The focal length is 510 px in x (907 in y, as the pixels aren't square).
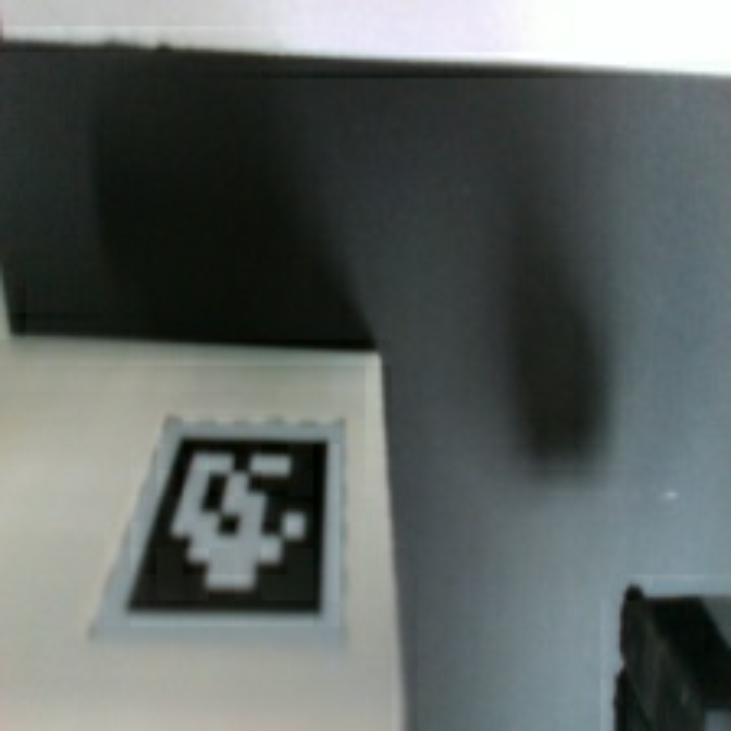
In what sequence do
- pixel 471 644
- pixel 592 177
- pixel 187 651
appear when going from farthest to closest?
1. pixel 471 644
2. pixel 592 177
3. pixel 187 651

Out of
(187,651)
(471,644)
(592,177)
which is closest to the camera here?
(187,651)

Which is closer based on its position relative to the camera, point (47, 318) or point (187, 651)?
point (187, 651)

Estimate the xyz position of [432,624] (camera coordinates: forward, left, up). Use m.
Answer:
(0.102, -0.012, -0.029)

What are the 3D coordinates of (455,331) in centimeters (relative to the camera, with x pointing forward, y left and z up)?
(8.8, -1.4, 0.3)

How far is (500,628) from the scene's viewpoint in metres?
0.102

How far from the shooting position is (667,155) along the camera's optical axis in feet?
0.269

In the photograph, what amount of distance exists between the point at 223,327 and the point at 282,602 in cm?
3.9

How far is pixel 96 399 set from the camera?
75mm

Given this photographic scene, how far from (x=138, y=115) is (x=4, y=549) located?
39 mm

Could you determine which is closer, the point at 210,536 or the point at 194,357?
the point at 210,536

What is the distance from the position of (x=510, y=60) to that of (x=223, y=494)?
5.5 cm

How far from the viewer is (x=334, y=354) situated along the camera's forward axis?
0.287 ft

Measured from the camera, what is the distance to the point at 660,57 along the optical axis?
0.258ft

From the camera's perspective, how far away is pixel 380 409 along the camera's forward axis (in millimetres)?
78

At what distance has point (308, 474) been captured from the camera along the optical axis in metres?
0.068

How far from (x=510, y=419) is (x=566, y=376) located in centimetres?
1.0

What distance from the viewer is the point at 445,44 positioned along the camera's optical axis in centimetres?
7.7

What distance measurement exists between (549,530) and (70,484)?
0.079m

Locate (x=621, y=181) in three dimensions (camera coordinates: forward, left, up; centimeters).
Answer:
(8.3, -4.0, 1.6)

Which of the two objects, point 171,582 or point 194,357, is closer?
point 171,582

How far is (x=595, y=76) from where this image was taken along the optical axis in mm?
79
